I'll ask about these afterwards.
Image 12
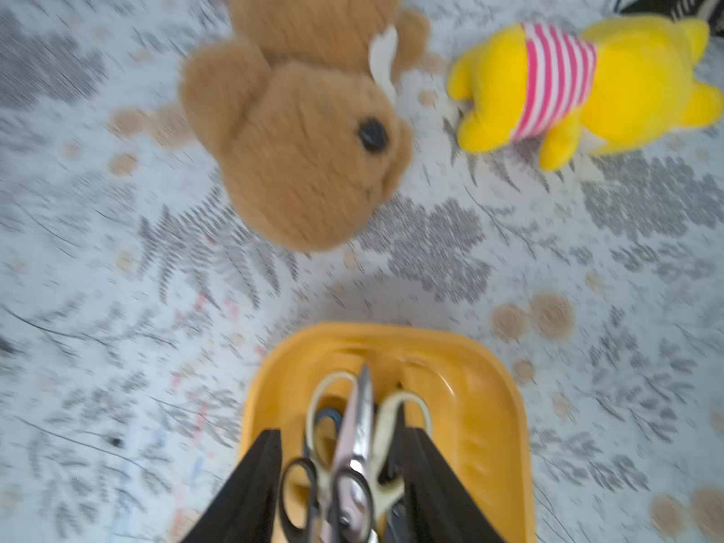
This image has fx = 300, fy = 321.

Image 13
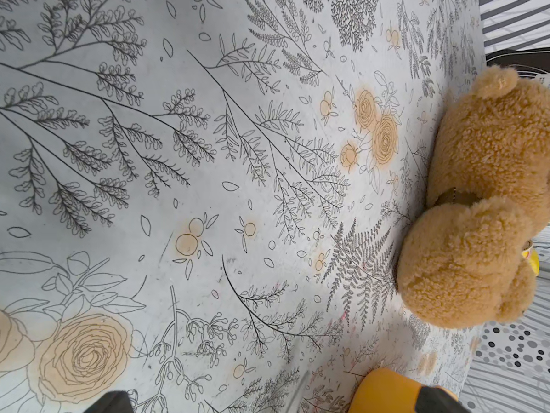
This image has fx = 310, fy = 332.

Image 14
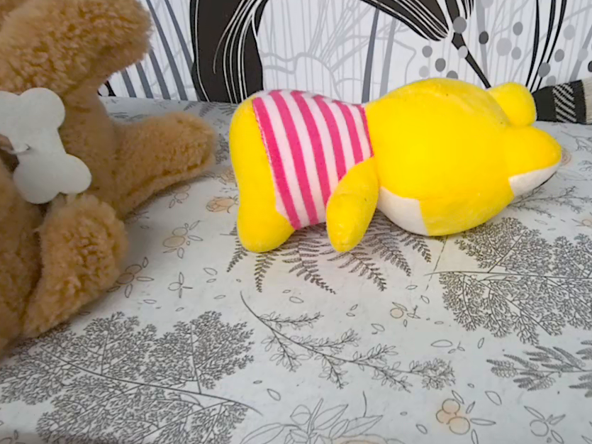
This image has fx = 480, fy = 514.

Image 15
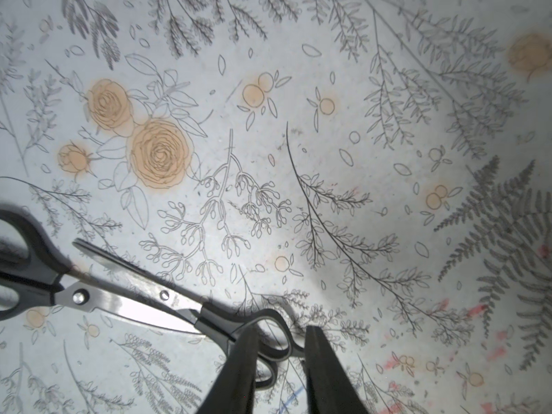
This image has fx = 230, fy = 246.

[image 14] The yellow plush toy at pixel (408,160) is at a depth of 10.6 inches.
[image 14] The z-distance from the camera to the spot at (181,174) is 14.8 inches.
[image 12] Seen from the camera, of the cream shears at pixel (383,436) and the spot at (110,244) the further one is the spot at (110,244).
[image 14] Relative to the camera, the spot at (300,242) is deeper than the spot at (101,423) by 3.2 inches.
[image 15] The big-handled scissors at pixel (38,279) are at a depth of 5.9 inches.
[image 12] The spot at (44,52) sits 10.2 inches from the camera.
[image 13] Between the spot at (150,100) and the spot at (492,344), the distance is 35.1 inches.
